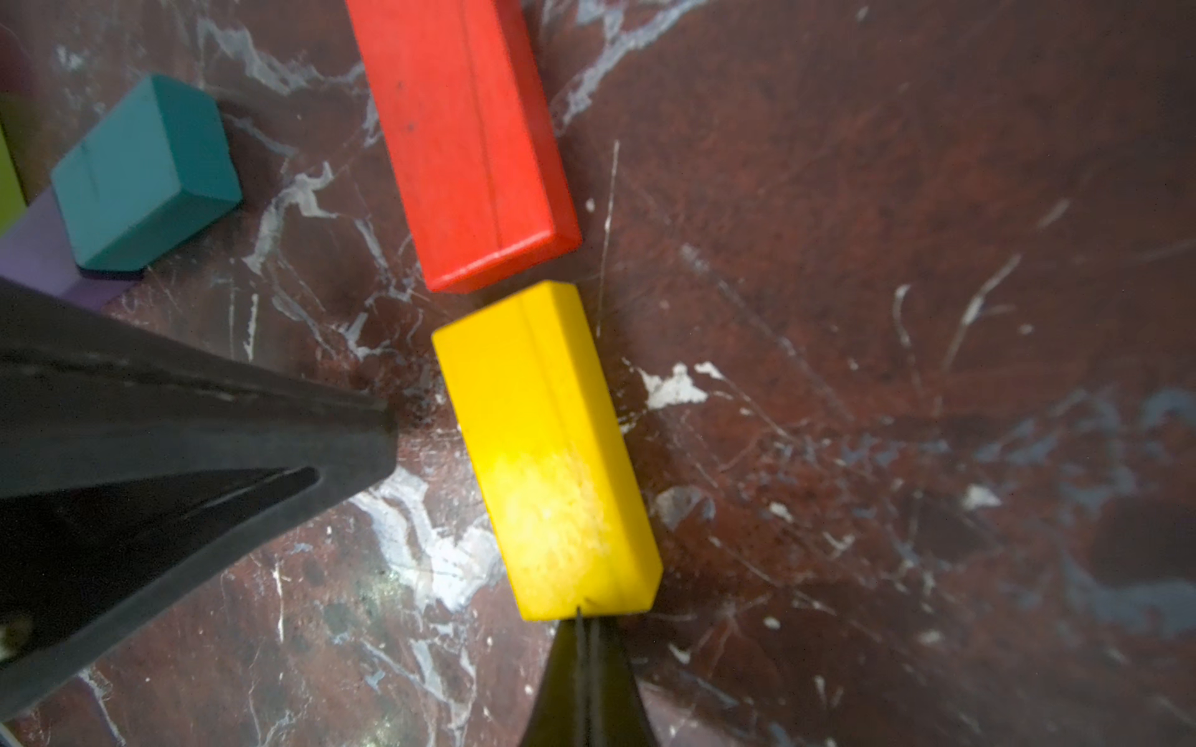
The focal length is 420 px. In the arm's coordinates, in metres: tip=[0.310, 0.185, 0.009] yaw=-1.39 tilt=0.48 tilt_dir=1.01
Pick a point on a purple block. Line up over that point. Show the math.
Purple block: at (93, 291)
Going straight down, the gripper lands at: (591, 607)
Offset right in the picture ≈ -0.171 m
Offset up in the picture ≈ 0.069 m
Picture right, in the arm's axes = (cos(yaw), sin(yaw)) = (cos(-1.39), sin(-1.39)) = (0.180, -0.984)
Picture up, in the arm's axes = (-sin(yaw), cos(yaw)) = (0.984, 0.180)
Move = offset right × picture right + offset up × picture up = -0.171 × (0.180, -0.984) + 0.069 × (0.984, 0.180) = (0.037, 0.181) m
Goal = tip + move = (0.310, 0.185) + (0.037, 0.181) = (0.347, 0.366) m
Length of the move = √(0.037² + 0.181²) = 0.185 m
Lined up to begin with (within 0.02 m)? 0.185 ≥ 0.02, so no
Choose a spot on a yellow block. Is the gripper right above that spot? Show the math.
Yellow block: at (517, 353)
Going straight down, the gripper lands at: (591, 607)
Offset right in the picture ≈ -0.009 m
Offset up in the picture ≈ 0.056 m
Picture right, in the arm's axes = (cos(yaw), sin(yaw)) = (cos(-1.39), sin(-1.39)) = (0.180, -0.984)
Picture up, in the arm's axes = (-sin(yaw), cos(yaw)) = (0.984, 0.180)
Move = offset right × picture right + offset up × picture up = -0.009 × (0.180, -0.984) + 0.056 × (0.984, 0.180) = (0.053, 0.019) m
Goal = tip + move = (0.310, 0.185) + (0.053, 0.019) = (0.363, 0.204) m
Length of the move = √(0.053² + 0.019²) = 0.056 m
Lined up (within 0.02 m)? 0.056 ≥ 0.02, so no
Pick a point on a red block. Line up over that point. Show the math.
Red block: at (450, 63)
Going straight down, the gripper lands at: (591, 607)
Offset right in the picture ≈ -0.022 m
Offset up in the picture ≈ 0.104 m
Picture right, in the arm's axes = (cos(yaw), sin(yaw)) = (cos(-1.39), sin(-1.39)) = (0.180, -0.984)
Picture up, in the arm's axes = (-sin(yaw), cos(yaw)) = (0.984, 0.180)
Move = offset right × picture right + offset up × picture up = -0.022 × (0.180, -0.984) + 0.104 × (0.984, 0.180) = (0.098, 0.040) m
Goal = tip + move = (0.310, 0.185) + (0.098, 0.040) = (0.408, 0.225) m
Length of the move = √(0.098² + 0.040²) = 0.106 m
Lined up to begin with (within 0.02 m)? 0.106 ≥ 0.02, so no
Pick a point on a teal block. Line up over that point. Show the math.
Teal block: at (147, 182)
Going straight down, the gripper lands at: (591, 607)
Offset right in the picture ≈ -0.119 m
Offset up in the picture ≈ 0.094 m
Picture right, in the arm's axes = (cos(yaw), sin(yaw)) = (cos(-1.39), sin(-1.39)) = (0.180, -0.984)
Picture up, in the arm's axes = (-sin(yaw), cos(yaw)) = (0.984, 0.180)
Move = offset right × picture right + offset up × picture up = -0.119 × (0.180, -0.984) + 0.094 × (0.984, 0.180) = (0.071, 0.134) m
Goal = tip + move = (0.310, 0.185) + (0.071, 0.134) = (0.381, 0.319) m
Length of the move = √(0.071² + 0.134²) = 0.152 m
Lined up to begin with (within 0.02 m)? 0.152 ≥ 0.02, so no
